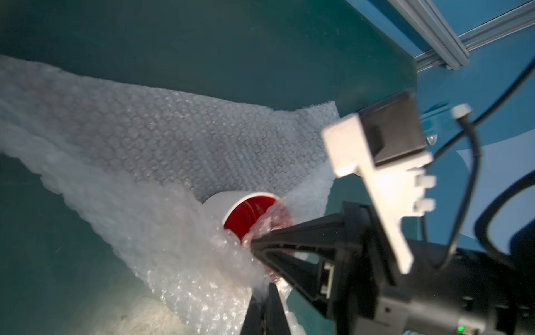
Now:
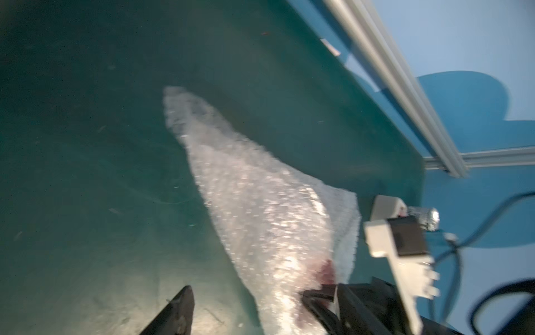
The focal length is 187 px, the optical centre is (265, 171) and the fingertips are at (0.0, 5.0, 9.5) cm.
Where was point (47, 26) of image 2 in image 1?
out of view
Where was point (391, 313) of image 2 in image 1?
[367, 246]
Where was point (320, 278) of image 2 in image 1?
[276, 221]
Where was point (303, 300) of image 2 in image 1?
[256, 256]
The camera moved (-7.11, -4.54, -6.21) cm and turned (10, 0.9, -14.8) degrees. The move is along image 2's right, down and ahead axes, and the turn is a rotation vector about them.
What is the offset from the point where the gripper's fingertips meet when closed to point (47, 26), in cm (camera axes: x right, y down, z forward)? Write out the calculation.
In image 1: out of view, so can't triangulate
Depth by eye ≈ 15.6 cm
Right of the camera ≈ -18.2 cm
Down from the camera ≈ -11.4 cm
Offset = (right, down, depth) − fingertips = (-18.2, -11.4, 15.6) − (0.0, 5.0, 9.5) = (-18.2, -16.4, 6.1) cm
Would closing now pinch that exact spot? no
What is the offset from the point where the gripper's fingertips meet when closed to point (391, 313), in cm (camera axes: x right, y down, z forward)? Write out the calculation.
In image 1: (367, 246)
Lens distortion: small
Without the rotation = (367, 246) rotated by (-10, -0.9, 14.8) degrees = (345, 313)
Disparity in x = 345 − 391 = -46 px
Pixels from centre = 345 − 265 = 80 px
Depth = (focal length × move right − pixels from centre × move ahead) ÷ disparity = (187 × (-7.11) − 80 × (-6.21)) ÷ (-46) = (-1329.57 − (-496.8)) ÷ (-46) = -832.77 ÷ (-46) = 18.1 cm
Right of the camera ≈ 12.2 cm
Down from the camera ≈ 12.8 cm
Offset = (right, down, depth) − fingertips = (12.2, 12.8, 18.1) − (0.0, 5.0, 9.5) = (12.2, 7.8, 8.6) cm
Would closing now pinch that exact spot? no
